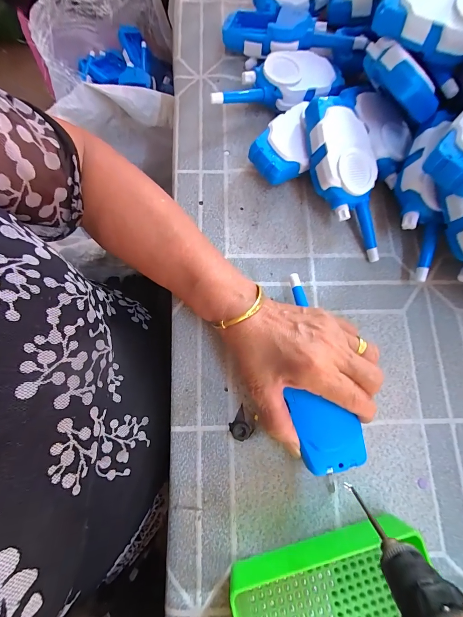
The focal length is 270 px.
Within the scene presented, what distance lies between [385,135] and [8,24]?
1.65 metres

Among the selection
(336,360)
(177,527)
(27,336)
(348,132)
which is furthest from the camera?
(348,132)

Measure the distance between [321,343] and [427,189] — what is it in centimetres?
17.9

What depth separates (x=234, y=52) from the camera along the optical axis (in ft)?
1.06

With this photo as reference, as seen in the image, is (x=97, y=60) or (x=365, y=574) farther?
(x=97, y=60)

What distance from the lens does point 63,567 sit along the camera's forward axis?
15.2cm

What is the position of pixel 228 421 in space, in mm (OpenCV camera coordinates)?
(-3, 102, 243)

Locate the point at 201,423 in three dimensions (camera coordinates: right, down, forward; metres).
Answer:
(-0.027, 0.104, 0.244)

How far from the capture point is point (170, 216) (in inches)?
9.37

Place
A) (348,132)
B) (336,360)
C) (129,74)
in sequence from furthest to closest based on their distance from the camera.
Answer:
(129,74) > (348,132) > (336,360)

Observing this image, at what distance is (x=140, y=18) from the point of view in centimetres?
54.6

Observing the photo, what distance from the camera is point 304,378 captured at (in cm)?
19.1

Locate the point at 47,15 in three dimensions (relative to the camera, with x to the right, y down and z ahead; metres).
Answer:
(-0.289, -0.461, 0.424)

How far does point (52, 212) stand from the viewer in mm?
226

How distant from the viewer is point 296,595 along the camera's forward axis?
8.28 inches

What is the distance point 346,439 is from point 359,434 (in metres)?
0.01

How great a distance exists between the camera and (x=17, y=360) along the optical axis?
0.15 m

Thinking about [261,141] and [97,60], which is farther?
[97,60]

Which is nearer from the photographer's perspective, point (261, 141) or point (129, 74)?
point (261, 141)

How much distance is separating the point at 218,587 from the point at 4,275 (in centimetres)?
27.9

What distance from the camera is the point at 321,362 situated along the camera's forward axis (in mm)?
187

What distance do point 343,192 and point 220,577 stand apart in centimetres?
35.2

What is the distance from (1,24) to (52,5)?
43.99 inches
